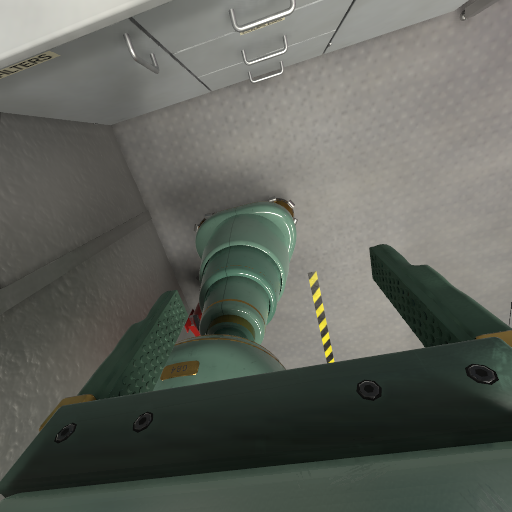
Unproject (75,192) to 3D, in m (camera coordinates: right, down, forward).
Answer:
(-0.649, -0.228, 0.939)

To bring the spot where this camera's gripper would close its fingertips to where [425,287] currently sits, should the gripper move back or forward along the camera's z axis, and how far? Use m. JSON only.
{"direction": "back", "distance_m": 0.056}

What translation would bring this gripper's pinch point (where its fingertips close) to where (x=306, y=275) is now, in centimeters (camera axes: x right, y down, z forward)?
(28.1, 9.6, 135.1)

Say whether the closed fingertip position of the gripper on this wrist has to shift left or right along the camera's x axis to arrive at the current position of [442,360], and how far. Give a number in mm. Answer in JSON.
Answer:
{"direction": "right", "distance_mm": 29}

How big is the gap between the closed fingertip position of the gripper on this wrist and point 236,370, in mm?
278

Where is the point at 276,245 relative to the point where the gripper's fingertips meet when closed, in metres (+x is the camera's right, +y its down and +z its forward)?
(0.065, -0.054, 0.799)

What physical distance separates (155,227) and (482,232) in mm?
1728

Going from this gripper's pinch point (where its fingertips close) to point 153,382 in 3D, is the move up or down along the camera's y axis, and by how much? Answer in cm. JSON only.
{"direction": "down", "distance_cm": 3.9}

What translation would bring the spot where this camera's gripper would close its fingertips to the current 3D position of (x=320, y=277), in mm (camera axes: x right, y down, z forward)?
(362, 108, 1352)

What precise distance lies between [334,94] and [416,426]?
1.365m

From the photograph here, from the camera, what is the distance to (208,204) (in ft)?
4.490

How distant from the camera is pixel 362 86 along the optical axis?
3.711ft

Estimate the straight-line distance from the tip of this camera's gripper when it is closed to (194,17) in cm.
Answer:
61.0

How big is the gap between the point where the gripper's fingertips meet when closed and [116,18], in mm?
512

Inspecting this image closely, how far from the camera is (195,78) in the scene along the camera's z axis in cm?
86.4

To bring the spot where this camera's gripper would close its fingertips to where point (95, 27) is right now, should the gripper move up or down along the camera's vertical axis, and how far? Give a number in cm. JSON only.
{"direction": "up", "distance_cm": 37.6}

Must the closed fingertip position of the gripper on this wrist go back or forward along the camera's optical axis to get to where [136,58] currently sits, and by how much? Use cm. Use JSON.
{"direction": "forward", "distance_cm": 36.3}

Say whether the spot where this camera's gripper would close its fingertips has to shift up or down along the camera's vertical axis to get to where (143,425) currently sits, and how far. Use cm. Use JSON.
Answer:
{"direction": "down", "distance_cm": 2.2}

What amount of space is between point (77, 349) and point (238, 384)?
0.961 metres

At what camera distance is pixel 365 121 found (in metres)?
1.183
